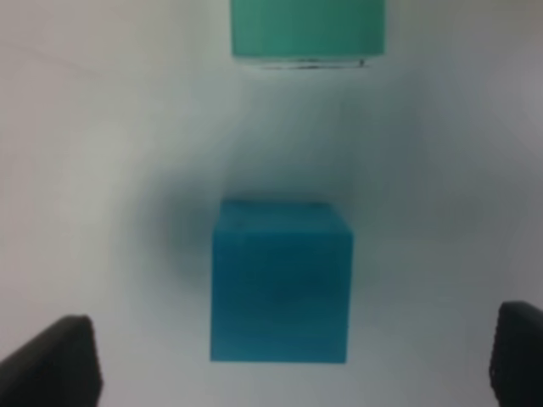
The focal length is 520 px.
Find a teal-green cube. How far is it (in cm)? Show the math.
Location: (307, 28)
Endpoints: (232, 29), (383, 29)
Size in the image = 383 − 232 = 151 px
True size ≈ 3.9 cm
Distance from the camera = focal length × true size ÷ size in the image = 520 × 3.9 ÷ 151 = 13.4 cm
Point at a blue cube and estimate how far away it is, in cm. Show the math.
Location: (280, 281)
Endpoints: (211, 280), (351, 284)
Size in the image = √((351 − 211)² + (284 − 280)²) = 140 px
True size ≈ 3.9 cm
Distance from the camera = focal length × true size ÷ size in the image = 520 × 3.9 ÷ 140 = 14.5 cm
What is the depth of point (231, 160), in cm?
17.3
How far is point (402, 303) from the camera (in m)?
0.184
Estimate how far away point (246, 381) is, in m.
0.186
